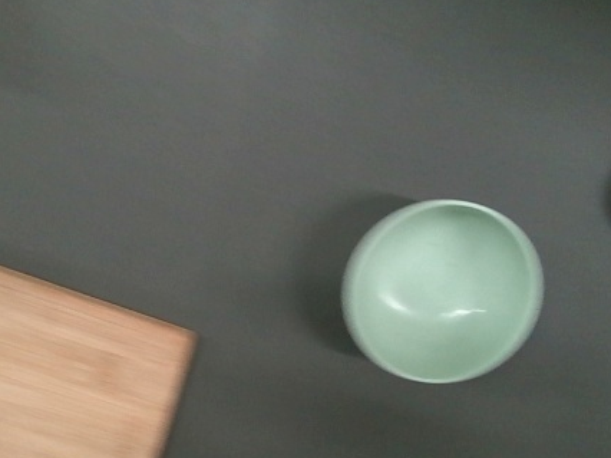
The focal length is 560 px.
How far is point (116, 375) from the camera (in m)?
0.461
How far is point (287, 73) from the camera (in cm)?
41.3
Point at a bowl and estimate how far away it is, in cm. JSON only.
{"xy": [442, 282], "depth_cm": 44.2}
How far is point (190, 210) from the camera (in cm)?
44.1
